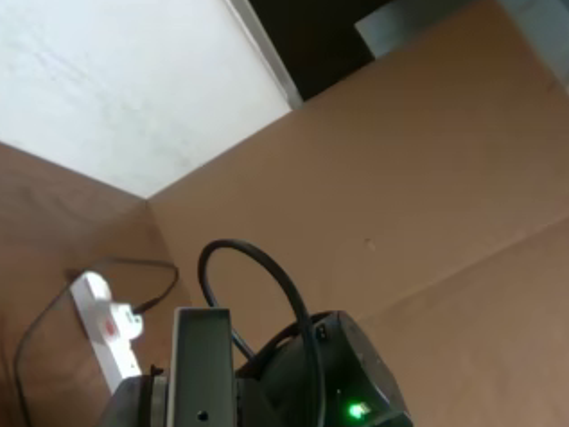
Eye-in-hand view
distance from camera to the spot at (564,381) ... 0.986 m
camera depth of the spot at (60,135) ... 0.828 m
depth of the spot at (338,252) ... 1.109 m
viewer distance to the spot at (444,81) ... 1.111 m
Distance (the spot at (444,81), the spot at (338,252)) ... 0.368 m
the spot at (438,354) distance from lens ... 1.037 m
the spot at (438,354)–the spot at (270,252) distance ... 0.349 m
